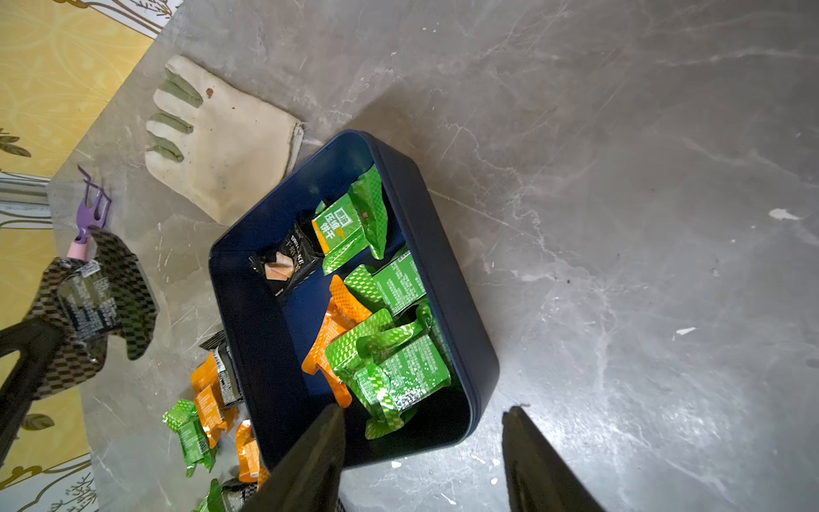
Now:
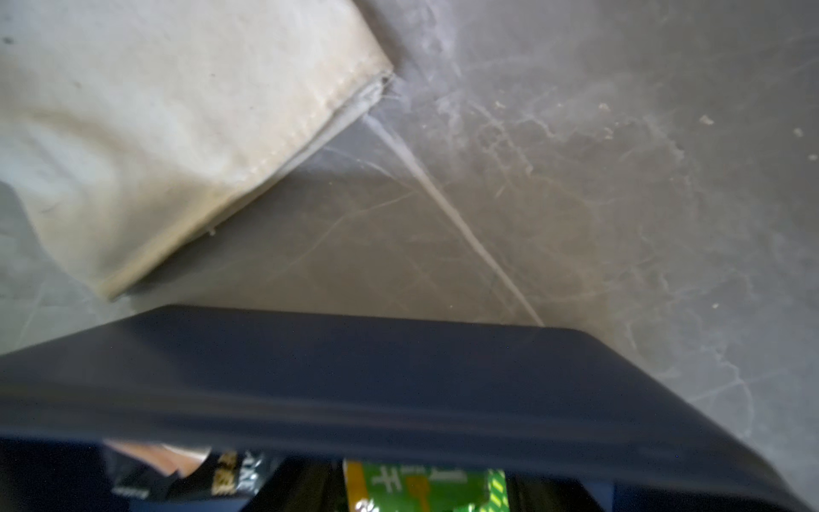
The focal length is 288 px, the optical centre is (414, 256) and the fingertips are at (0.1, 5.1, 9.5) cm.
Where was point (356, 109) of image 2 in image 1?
[298, 140]
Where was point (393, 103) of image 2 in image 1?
[308, 130]
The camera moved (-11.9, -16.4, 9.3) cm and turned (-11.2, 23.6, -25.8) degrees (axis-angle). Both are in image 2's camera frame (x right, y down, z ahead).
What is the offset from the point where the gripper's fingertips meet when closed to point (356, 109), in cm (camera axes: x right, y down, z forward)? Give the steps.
Match in image 1: (298, 140)
Lens distortion: small
Without the rotation = (298, 140) rotated by (11.2, -23.6, 25.8) degrees = (211, -70)
Shift in y = -70 - 109 = -179 px
Pixels from centre = -70 - 256 = -326 px
Depth = (focal length * move down - pixels from centre * move ahead) / shift = (288 * (-16.4) - (-326) * 9.3) / (-179) = (-4723.2 - (-3031.8)) / (-179) = -1691.4 / (-179) = 9.4 cm
Right of the camera ≈ -1.9 cm
Down from the camera ≈ -4.5 cm
From the fingertips = (right, down, depth) - fingertips = (-1.9, -4.5, 9.4) - (0.1, 5.1, 9.5) = (-2.0, -9.6, -0.1) cm
Between the fingers? no
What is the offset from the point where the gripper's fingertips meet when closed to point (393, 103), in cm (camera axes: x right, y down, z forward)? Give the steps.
Match in image 1: (308, 130)
Lens distortion: small
Without the rotation = (308, 130) rotated by (11.2, -23.6, 25.8) degrees = (232, -72)
Shift in y = -72 - 103 = -175 px
Pixels from centre = -72 - 256 = -328 px
Depth = (focal length * move down - pixels from centre * move ahead) / shift = (288 * (-16.4) - (-328) * 9.3) / (-175) = (-4723.2 - (-3050.4)) / (-175) = -1672.8 / (-175) = 9.6 cm
Right of the camera ≈ -0.7 cm
Down from the camera ≈ -4.7 cm
From the fingertips = (right, down, depth) - fingertips = (-0.7, -4.7, 9.6) - (0.1, 5.1, 9.5) = (-0.8, -9.8, 0.1) cm
Between the fingers? no
